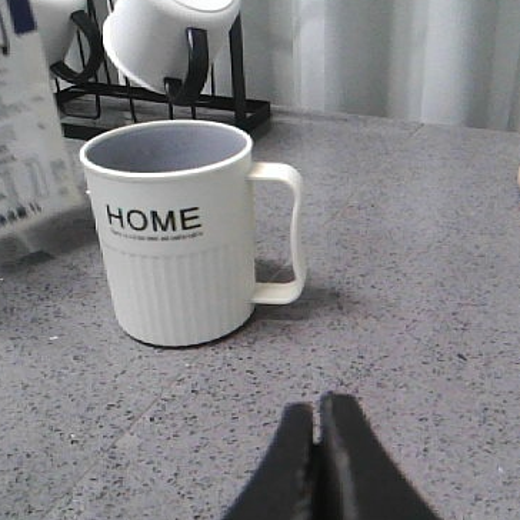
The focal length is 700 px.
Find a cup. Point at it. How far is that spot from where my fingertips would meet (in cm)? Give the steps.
Where the fingertips would meet: at (326, 452), depth ~ 11.7 cm
Cup: at (167, 182), depth ~ 31.1 cm
Ahead = object depth - fingertip depth = 31.1 - 11.7 = 19.4 cm
Right of the fingertips ~ -6.5 cm
Down from the fingertips ~ -6.6 cm
Distance = sqrt(ahead**2 + right**2 + down**2) = sqrt(19.4**2 + (-6.5)**2 + (-6.6)**2) = 21.5 cm
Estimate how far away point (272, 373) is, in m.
0.343
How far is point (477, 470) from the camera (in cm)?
28.8
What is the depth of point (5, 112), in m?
0.374
